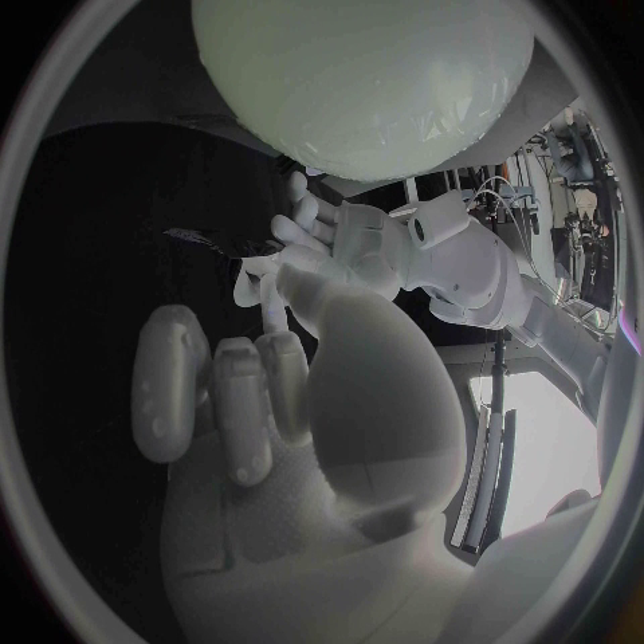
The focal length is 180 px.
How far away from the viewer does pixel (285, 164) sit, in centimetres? about 30.6cm
